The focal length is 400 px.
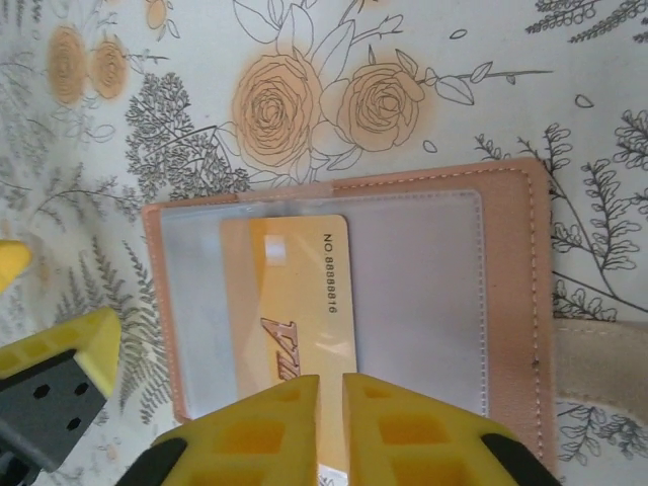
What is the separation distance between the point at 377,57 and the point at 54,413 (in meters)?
0.187

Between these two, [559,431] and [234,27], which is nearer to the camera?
[559,431]

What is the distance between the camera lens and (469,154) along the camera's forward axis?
107mm

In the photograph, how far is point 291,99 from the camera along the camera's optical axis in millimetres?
136

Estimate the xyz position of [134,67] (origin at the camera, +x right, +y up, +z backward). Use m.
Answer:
(-0.088, 0.080, -0.180)

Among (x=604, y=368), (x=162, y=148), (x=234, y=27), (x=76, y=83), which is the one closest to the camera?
(x=604, y=368)

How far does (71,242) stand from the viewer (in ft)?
0.758

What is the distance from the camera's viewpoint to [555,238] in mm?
99

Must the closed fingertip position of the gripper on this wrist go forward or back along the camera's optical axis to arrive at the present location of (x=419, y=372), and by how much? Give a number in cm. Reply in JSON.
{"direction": "forward", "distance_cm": 3.0}

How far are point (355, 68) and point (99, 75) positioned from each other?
0.475 ft

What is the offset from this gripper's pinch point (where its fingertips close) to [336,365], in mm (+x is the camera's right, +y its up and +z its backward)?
(2, -7, -45)

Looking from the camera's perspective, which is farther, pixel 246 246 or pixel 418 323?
pixel 246 246

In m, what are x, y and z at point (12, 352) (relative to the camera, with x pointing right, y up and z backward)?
(-0.129, -0.045, -0.160)

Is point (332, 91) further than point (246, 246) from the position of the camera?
No

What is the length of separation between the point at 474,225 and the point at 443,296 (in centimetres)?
2.3

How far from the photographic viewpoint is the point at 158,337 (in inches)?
7.72

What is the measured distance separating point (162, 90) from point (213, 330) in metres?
0.107

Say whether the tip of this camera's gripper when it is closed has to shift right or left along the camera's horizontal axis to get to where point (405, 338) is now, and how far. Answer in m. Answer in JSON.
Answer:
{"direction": "right", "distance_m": 0.023}

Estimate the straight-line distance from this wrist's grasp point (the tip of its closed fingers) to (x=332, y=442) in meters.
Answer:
0.064

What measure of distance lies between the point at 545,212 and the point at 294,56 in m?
0.093

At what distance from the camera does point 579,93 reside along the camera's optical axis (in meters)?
0.092

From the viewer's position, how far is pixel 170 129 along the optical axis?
6.75 inches

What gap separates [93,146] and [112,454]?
182 mm

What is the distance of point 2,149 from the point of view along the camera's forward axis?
0.266 metres

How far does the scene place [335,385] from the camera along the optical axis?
0.140 meters

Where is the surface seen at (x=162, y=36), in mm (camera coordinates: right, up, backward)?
(-70, 87, -166)

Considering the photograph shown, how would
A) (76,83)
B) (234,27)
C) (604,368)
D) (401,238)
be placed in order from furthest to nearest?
(76,83) > (234,27) > (401,238) > (604,368)
